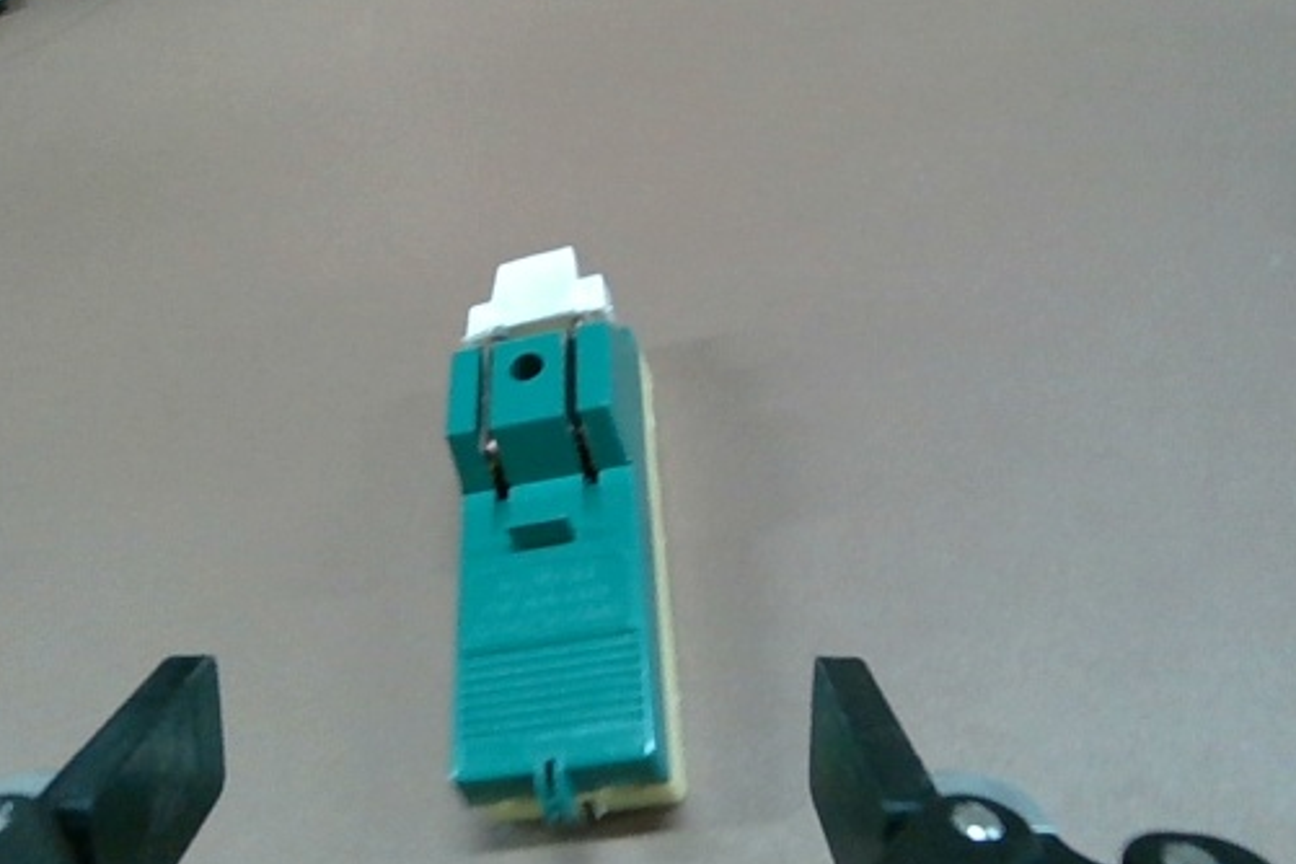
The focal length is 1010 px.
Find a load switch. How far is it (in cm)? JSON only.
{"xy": [549, 583], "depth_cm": 22.1}
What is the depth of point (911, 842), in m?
0.104
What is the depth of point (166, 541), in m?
0.302
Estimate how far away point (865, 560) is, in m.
0.238
